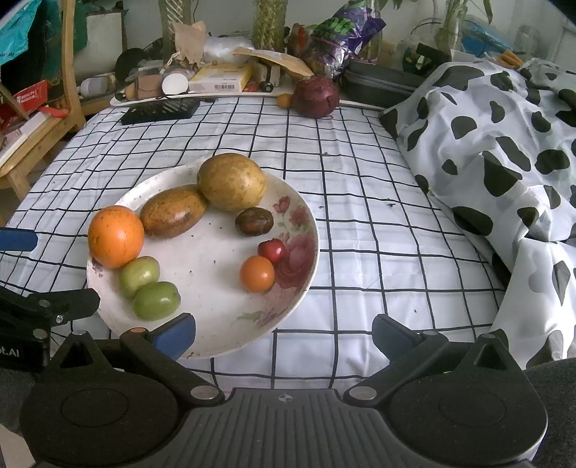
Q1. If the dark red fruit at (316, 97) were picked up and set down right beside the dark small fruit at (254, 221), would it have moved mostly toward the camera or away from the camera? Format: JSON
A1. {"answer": "toward the camera"}

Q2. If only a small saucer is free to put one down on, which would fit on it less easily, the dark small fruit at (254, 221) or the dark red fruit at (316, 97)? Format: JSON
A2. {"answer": "the dark red fruit"}

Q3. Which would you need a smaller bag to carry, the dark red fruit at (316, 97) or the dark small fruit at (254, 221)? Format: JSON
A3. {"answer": "the dark small fruit"}

